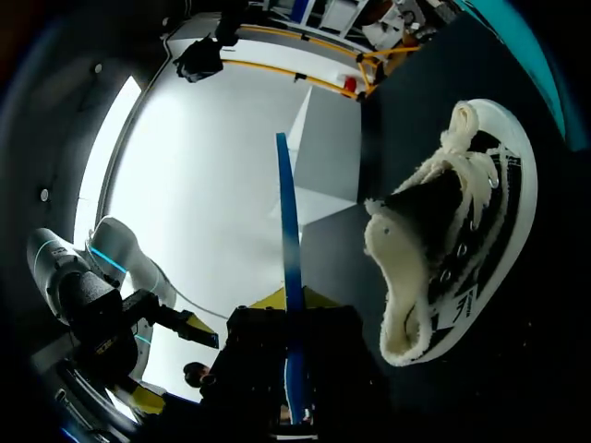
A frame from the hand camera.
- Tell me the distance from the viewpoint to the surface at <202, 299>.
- 142.0 cm
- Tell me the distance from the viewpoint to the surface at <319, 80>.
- 116.1 cm
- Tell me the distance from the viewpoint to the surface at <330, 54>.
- 152.0 cm
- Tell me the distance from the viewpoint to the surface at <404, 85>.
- 26.0 cm
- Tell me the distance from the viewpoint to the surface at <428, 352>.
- 10.7 cm
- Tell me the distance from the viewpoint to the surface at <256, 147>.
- 163.0 cm
